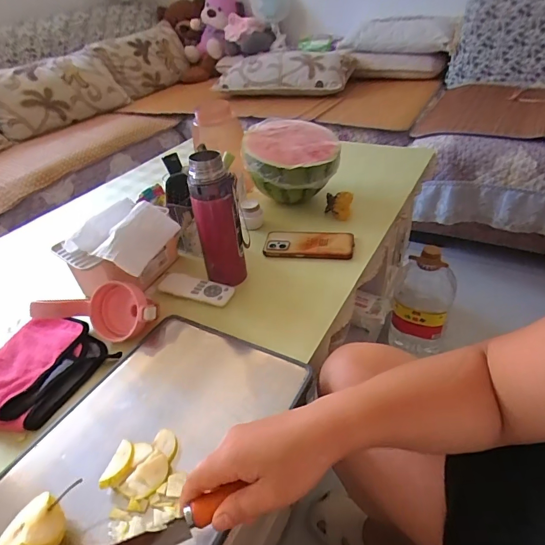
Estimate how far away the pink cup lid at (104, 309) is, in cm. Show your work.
Opposite edges: (32, 302), (139, 335)
True span across the line of sight ≈ 16.4 cm
Apparent span = √((139 − 32)² + (335 − 302)²) = 112 px
Focal length ≈ 380 px
Distance from the camera = focal length × true span ÷ apparent span = 380 × 16.4 ÷ 112 = 55.6 cm
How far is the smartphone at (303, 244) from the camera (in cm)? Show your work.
Opposite edges: (264, 243), (354, 246)
True span across the line of sight ≈ 16.9 cm
Apparent span = √((354 − 264)² + (246 − 243)²) = 90 px
Distance from the camera = focal length × true span ÷ apparent span = 380 × 16.9 ÷ 90 = 71.4 cm
